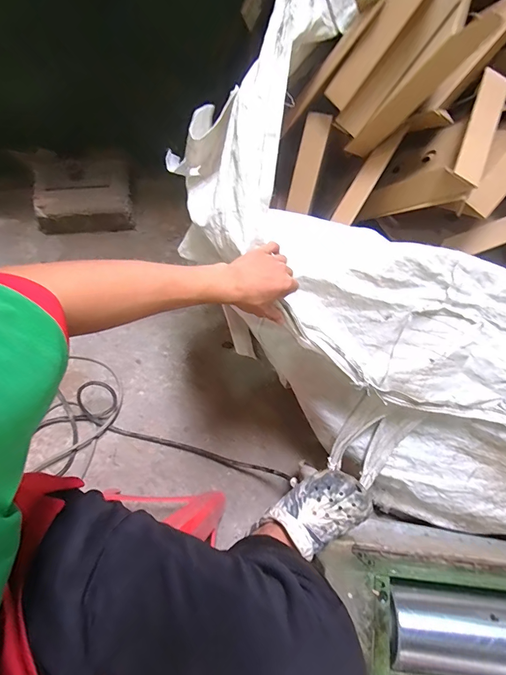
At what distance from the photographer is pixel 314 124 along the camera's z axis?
694 millimetres

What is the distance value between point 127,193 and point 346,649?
52.70 inches

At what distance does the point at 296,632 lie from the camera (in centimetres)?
23.4

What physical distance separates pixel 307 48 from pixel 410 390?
681 mm

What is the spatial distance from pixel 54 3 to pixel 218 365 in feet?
3.192

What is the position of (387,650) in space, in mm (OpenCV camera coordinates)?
(181, 419, 476)

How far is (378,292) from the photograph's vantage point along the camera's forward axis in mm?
613

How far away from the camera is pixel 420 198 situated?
0.697 m

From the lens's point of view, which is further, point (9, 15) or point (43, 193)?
point (43, 193)

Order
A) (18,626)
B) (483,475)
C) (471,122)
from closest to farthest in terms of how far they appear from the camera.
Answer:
1. (18,626)
2. (471,122)
3. (483,475)

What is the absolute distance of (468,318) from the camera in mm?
669

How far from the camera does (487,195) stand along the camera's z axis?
639 mm

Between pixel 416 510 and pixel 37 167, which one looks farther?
pixel 37 167

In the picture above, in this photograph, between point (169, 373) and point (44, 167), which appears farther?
point (44, 167)

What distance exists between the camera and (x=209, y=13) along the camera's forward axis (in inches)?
49.06

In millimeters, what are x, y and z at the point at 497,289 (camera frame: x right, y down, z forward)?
(468, -92, 676)

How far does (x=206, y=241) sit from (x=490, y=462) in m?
0.748

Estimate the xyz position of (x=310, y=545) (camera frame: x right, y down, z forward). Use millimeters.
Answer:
(91, 328, 566)

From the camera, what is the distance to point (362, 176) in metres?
0.713

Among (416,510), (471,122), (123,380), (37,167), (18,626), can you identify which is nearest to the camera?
(18,626)

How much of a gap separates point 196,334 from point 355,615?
80.4cm

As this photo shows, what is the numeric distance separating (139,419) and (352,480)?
0.655 metres

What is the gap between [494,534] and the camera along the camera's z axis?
825 millimetres
